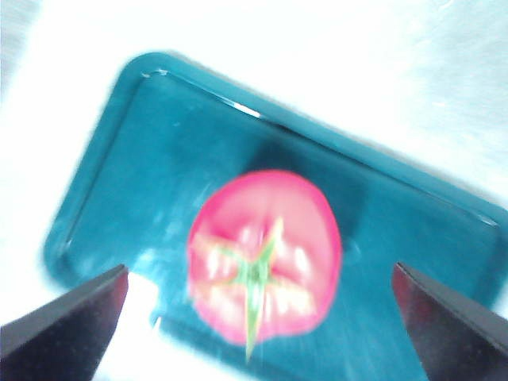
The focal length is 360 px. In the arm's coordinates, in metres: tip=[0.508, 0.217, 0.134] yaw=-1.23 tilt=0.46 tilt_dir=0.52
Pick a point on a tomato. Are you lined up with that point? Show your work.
Tomato: at (265, 249)
Spot straight below the gripper: (267, 265)
Gap right in the picture ≈ -0.001 m
Gap up in the picture ≈ 0.007 m
Picture right, in the arm's axes = (cos(yaw), sin(yaw)) = (cos(-1.23), sin(-1.23)) = (0.334, -0.942)
Picture up, in the arm's axes = (-sin(yaw), cos(yaw)) = (0.942, 0.334)
Move = gap right * picture right + gap up * picture up = -0.001 * (0.334, -0.942) + 0.007 * (0.942, 0.334) = (0.006, 0.003) m
Target = tip + move = (0.508, 0.217) + (0.006, 0.003) = (0.514, 0.220) m
Distance to move = sqrt(0.006^2 + 0.003^2) = 0.007 m
Lined up (within 0.02 m)? 0.007 < 0.02, so yes
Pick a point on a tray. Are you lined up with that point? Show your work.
Tray: at (178, 131)
Spot straight below the gripper: (267, 265)
Gap right in the picture ≈ -0.057 m
Gap up in the picture ≈ 0.071 m
Picture right, in the arm's axes = (cos(yaw), sin(yaw)) = (cos(-1.23), sin(-1.23)) = (0.334, -0.942)
Picture up, in the arm's axes = (-sin(yaw), cos(yaw)) = (0.942, 0.334)
Move = gap right * picture right + gap up * picture up = -0.057 * (0.334, -0.942) + 0.071 * (0.942, 0.334) = (0.048, 0.077) m
Target = tip + move = (0.508, 0.217) + (0.048, 0.077) = (0.556, 0.294) m
Distance to move = sqrt(0.048^2 + 0.077^2) = 0.091 m
Lined up (within 0.02 m)? 0.091 >= 0.02, so no
